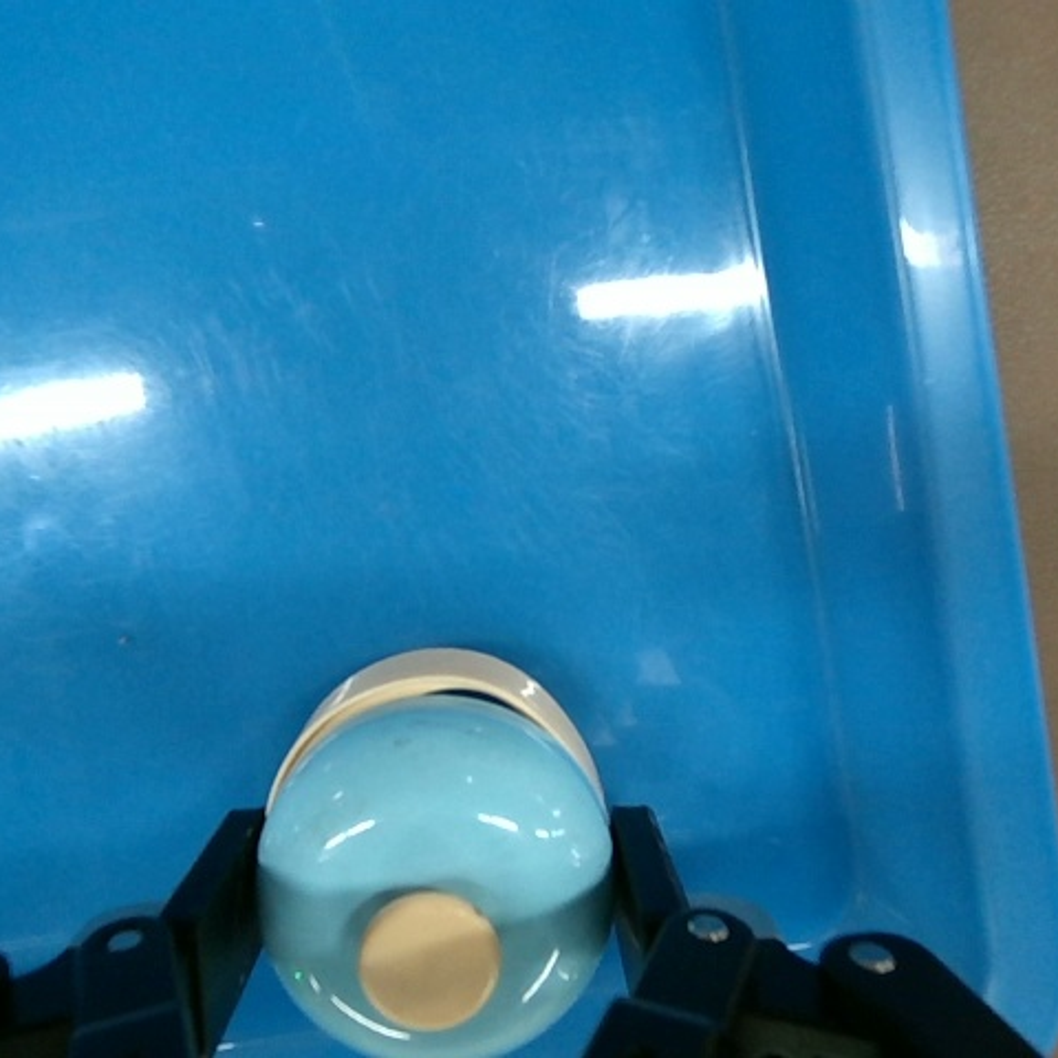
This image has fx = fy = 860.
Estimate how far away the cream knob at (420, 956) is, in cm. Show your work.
Actual size: about 1.8 cm
Edge pixels: (369, 930), (491, 992)
Size in the image = sqrt((491 - 369)^2 + (992 - 930)^2) = 137 px
Distance from the camera = focal length * actual size / size in the image = 860 * 1.8 / 137 = 11.3 cm
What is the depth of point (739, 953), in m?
0.107
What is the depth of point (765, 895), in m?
0.168
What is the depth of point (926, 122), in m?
0.129
